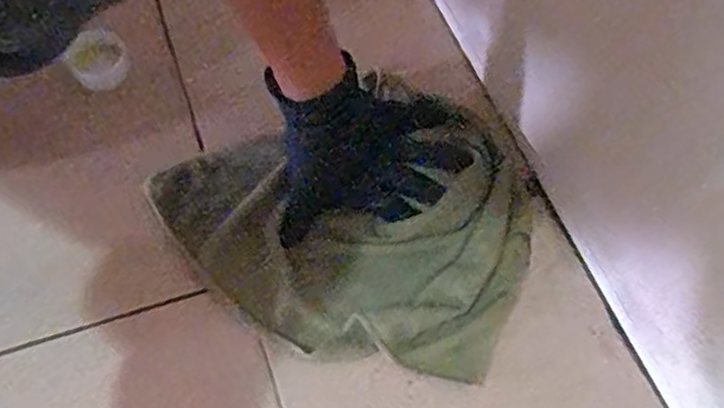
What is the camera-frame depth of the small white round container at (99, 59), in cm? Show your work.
Edges: (75, 38), (120, 83)
Real size across the view ≈ 5.5 cm
Size in the image = √((120 - 75)² + (83 - 38)²) = 64 px
Focal length ≈ 680 px
Depth = focal length · real size / size in the image = 680 · 5.5 / 64 = 58.4 cm
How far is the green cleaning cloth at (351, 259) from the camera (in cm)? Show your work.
Edges: (150, 206), (533, 208)
Real size across the view ≈ 30.8 cm
Size in the image = √((533 - 150)² + (208 - 206)²) = 383 px
Depth = focal length · real size / size in the image = 680 · 30.8 / 383 = 54.7 cm
